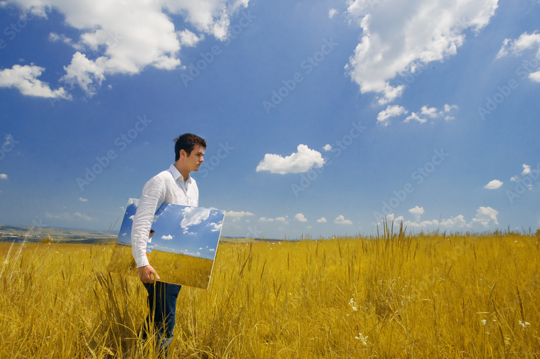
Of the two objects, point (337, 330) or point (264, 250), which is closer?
point (337, 330)

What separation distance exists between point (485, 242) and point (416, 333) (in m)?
6.85

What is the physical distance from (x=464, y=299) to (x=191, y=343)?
9.67 ft

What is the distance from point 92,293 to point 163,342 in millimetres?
1590

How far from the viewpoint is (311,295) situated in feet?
11.7

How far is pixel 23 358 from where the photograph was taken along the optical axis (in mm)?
1867

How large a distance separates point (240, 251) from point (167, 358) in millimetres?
2495

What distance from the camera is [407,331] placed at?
89.5 inches

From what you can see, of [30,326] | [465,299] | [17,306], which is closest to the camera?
[30,326]

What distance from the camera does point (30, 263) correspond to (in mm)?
3454

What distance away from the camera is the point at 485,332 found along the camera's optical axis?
7.62ft

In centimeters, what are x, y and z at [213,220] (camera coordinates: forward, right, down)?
(207, -44, 33)

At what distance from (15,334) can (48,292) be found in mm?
1139

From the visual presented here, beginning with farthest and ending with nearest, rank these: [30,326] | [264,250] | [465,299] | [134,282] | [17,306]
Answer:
[264,250] → [134,282] → [465,299] → [17,306] → [30,326]

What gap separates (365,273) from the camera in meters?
4.00

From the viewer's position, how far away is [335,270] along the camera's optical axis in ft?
15.1

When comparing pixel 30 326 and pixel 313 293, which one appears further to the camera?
pixel 313 293

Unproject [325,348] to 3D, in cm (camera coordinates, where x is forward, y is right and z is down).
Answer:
(211, 42, 132)

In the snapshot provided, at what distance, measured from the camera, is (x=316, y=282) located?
3.86m

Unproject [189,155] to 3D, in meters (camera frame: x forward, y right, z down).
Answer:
(2.57, -0.79, -0.22)

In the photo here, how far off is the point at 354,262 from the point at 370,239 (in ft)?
4.27

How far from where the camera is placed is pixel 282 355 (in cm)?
222
